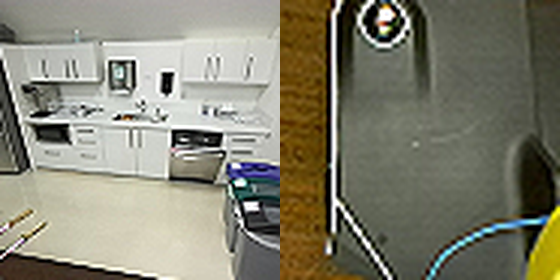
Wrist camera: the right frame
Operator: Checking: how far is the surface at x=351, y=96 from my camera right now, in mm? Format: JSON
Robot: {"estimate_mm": 441}
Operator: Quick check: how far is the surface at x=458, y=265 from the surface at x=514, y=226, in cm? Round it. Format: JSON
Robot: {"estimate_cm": 8}
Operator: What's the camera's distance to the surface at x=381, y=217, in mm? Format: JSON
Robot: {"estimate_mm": 420}
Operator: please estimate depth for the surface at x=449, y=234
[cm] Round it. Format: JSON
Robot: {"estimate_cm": 42}
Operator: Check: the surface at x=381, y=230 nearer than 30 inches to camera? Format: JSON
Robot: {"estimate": true}
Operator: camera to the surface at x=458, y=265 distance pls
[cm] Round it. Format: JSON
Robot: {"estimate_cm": 41}
